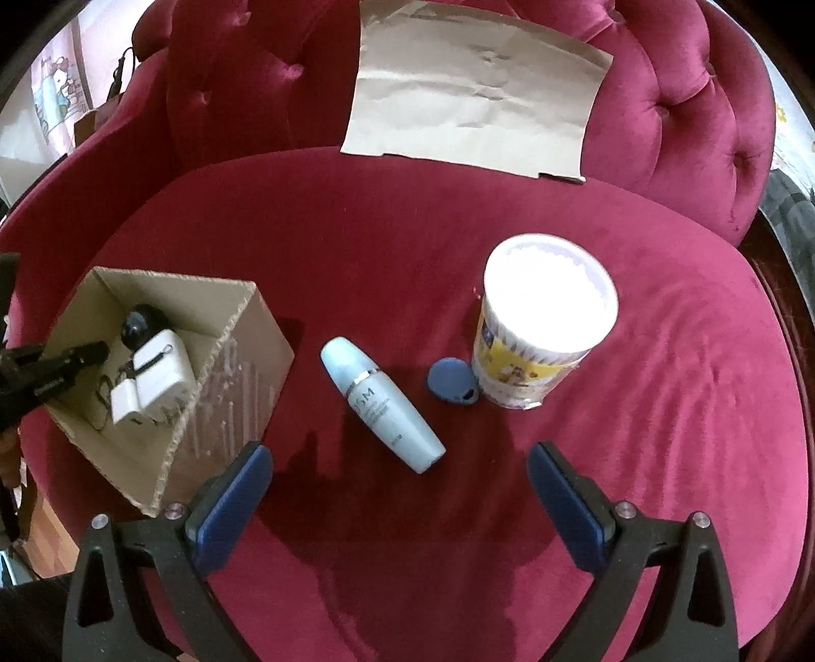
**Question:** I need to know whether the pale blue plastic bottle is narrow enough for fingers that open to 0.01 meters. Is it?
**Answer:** Nope.

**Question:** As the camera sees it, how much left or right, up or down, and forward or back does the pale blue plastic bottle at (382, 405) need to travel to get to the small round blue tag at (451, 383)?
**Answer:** Right: 0.039 meters, then up: 0.009 meters, then forward: 0.025 meters.

